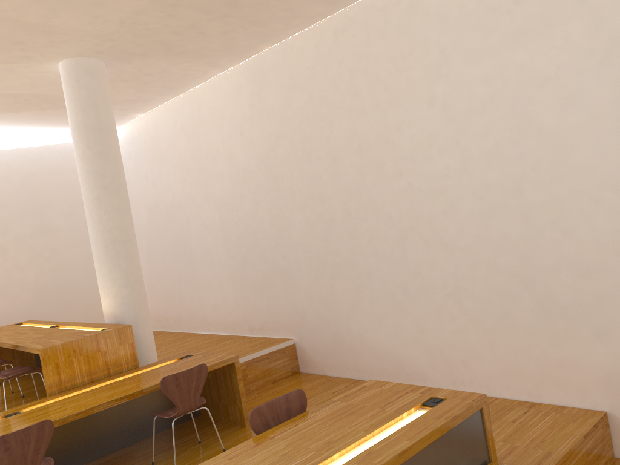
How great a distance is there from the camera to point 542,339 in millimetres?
3869

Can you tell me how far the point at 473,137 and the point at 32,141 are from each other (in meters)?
6.59

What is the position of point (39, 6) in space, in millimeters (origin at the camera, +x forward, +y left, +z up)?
(4082, 2055, 1719)

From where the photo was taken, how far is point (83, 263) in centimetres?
807

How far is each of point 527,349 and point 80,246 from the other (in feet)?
21.5

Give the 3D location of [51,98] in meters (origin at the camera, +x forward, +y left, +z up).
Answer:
(6.32, 3.05, 1.58)

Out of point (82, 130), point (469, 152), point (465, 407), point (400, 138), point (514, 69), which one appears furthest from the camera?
point (82, 130)

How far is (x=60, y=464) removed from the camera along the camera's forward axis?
4177mm

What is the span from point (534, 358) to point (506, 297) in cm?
47

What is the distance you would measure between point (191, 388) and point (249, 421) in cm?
136

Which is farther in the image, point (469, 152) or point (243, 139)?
point (243, 139)

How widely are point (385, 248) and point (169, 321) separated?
14.5 ft

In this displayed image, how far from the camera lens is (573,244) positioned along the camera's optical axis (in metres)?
3.62

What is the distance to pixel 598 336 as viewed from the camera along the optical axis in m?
3.58

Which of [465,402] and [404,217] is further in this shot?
[404,217]

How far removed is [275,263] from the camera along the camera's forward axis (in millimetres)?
5994

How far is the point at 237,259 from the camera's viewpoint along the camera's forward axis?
6.51m

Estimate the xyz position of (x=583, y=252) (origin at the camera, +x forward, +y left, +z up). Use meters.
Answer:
(3.58, -1.83, -0.14)

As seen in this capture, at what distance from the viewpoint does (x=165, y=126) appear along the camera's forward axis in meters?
7.33

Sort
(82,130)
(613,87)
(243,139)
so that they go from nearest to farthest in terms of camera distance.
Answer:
(613,87), (82,130), (243,139)

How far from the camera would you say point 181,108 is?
22.9 ft

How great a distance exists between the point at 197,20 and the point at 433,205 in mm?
2588

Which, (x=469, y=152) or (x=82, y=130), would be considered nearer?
(x=469, y=152)
